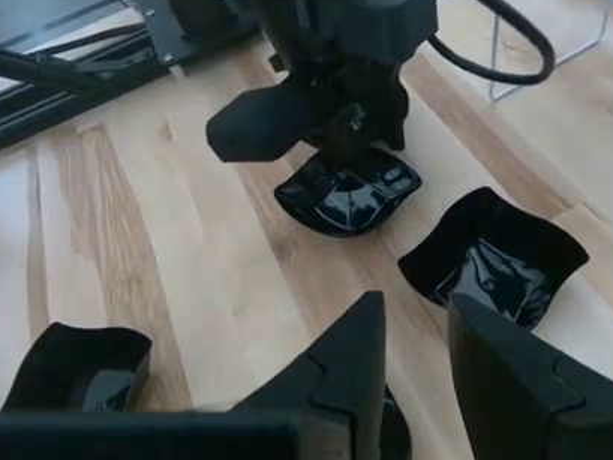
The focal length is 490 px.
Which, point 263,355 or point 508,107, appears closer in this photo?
point 263,355

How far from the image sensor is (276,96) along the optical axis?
29.5 cm

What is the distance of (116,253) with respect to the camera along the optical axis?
1.353ft

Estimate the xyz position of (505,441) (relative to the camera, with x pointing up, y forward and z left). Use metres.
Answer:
(-0.032, 0.070, -0.030)

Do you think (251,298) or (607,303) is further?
(251,298)

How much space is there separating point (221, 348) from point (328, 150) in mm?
155

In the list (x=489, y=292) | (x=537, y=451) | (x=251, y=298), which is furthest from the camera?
(x=251, y=298)

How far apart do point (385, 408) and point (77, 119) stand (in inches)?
17.71

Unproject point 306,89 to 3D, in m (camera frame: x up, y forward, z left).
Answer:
(0.087, 0.304, -0.001)

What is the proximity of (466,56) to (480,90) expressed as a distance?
0.051 m

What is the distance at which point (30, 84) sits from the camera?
51.7 centimetres

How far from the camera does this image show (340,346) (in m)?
0.077

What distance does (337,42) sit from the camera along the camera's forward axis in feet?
0.900

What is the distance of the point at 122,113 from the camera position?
0.524 meters

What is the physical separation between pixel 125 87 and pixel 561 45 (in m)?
0.439

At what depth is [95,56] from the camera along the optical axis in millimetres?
565

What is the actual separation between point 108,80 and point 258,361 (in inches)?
14.32

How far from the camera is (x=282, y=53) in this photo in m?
0.296

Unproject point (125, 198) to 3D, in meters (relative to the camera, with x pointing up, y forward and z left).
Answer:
(0.028, 0.448, 0.156)

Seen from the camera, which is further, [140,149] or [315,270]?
[140,149]

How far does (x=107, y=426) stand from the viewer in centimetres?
3.7

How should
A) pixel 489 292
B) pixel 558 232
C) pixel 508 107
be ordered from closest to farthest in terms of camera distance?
pixel 558 232, pixel 489 292, pixel 508 107

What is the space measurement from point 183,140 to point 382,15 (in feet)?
0.923
